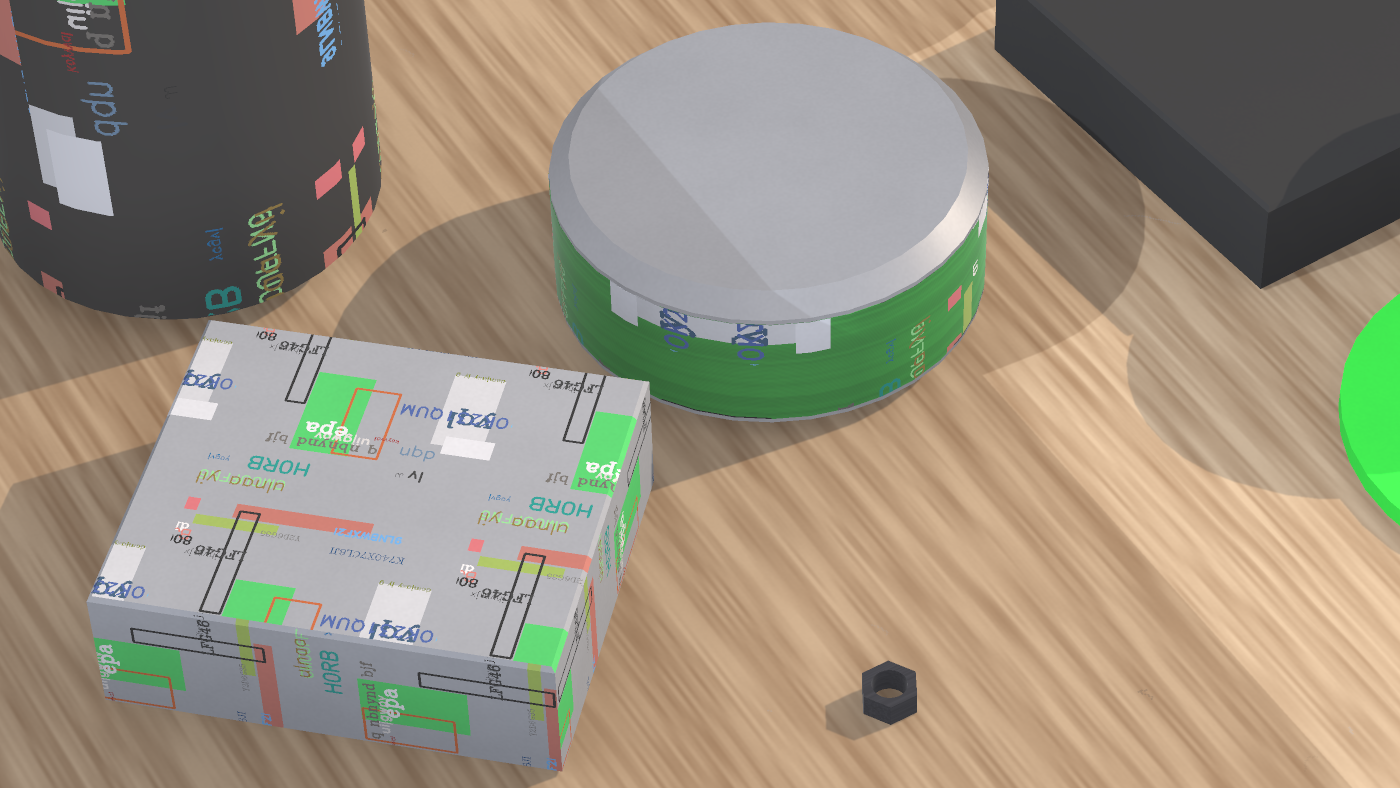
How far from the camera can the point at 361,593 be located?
0.725 metres

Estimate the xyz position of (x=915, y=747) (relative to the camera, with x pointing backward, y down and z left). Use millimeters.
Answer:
(-734, 63, -38)

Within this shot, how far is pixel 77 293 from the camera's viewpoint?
809 millimetres

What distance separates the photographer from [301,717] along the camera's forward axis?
0.737 meters

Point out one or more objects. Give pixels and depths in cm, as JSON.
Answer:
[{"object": "nut", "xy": [889, 680], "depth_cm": 74.2}]

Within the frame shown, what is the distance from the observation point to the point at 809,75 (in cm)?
80.9

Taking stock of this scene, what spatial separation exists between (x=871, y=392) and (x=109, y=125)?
15.2 cm

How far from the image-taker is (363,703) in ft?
2.394

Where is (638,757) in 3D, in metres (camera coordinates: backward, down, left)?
(-0.734, 0.065, 0.011)

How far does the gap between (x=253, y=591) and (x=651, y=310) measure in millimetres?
98

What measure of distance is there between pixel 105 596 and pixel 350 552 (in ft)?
0.143

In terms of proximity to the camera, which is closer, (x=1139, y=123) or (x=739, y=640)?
(x=739, y=640)

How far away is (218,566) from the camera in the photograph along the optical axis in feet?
2.397

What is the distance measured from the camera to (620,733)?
73.8 centimetres

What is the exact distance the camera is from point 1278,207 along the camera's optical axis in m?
0.799

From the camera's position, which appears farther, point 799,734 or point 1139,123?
point 1139,123

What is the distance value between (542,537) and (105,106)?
120mm
